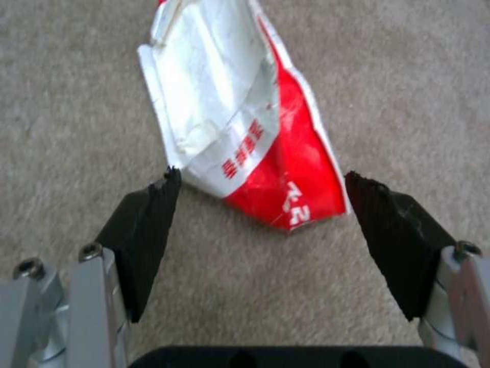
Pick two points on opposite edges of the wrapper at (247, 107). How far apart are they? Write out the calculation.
Physical size ≈ 10.0 cm
Opposite edges: (162, 134), (310, 88)
Size in the image = √((310 − 162)² + (134 − 88)²) = 155 px
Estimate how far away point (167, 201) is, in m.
0.108
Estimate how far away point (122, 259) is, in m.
0.075
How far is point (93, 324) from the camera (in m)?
0.058
